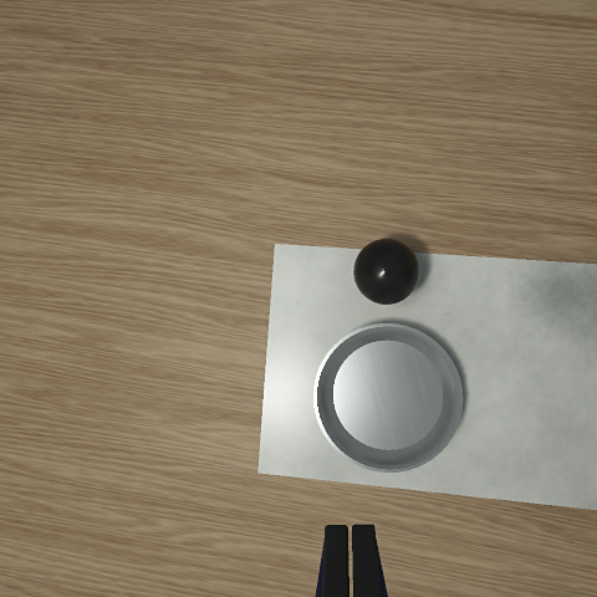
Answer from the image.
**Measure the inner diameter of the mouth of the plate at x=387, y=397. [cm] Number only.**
12.5

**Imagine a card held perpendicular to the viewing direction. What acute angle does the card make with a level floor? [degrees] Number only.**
11

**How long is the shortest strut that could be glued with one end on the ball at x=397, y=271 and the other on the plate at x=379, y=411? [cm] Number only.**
1.8

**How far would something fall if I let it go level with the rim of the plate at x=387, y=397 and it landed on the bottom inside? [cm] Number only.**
1.3

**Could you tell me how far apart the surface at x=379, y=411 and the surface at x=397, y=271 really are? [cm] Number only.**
13.4

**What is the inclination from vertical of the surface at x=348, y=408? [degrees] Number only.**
90

